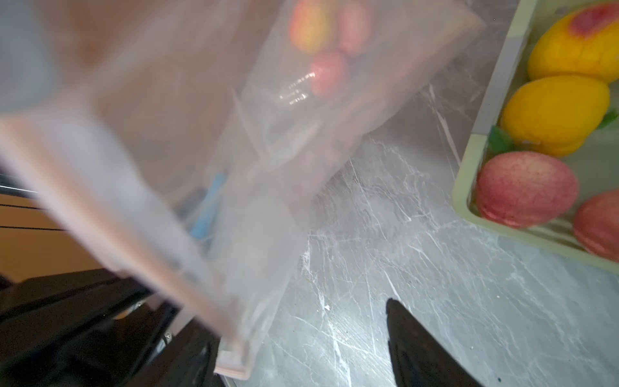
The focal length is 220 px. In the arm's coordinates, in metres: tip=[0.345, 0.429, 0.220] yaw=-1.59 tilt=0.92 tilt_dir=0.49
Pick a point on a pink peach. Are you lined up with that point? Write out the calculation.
Pink peach: at (527, 186)
Spot straight below the gripper: (395, 281)
Gap right in the picture ≈ 0.116 m
Gap up in the picture ≈ 0.072 m
Picture right, in the arm's axes = (cos(yaw), sin(yaw)) = (cos(-1.59), sin(-1.59)) = (-0.019, -1.000)
Picture up, in the arm's axes = (-sin(yaw), cos(yaw)) = (1.000, -0.019)
Move = gap right * picture right + gap up * picture up = 0.116 * (-0.019, -1.000) + 0.072 * (1.000, -0.019) = (0.070, -0.117) m
Goal = tip + move = (0.345, 0.429) + (0.070, -0.117) = (0.415, 0.312) m
Distance to move = sqrt(0.070^2 + (-0.117)^2) = 0.136 m
Lined up (within 0.02 m)? 0.136 >= 0.02, so no
